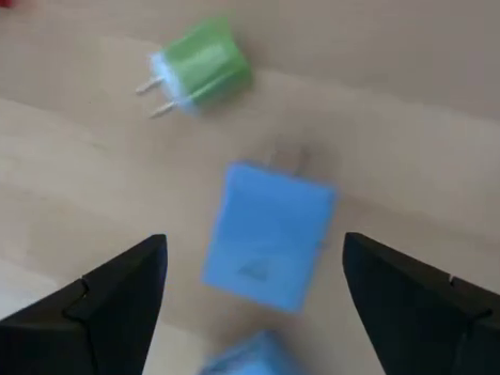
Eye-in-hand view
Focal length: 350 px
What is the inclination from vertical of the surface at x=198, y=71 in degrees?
74
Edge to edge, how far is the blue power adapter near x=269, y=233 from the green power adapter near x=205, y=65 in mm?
28
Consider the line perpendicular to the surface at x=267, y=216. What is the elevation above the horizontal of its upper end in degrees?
86
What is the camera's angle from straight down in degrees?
12
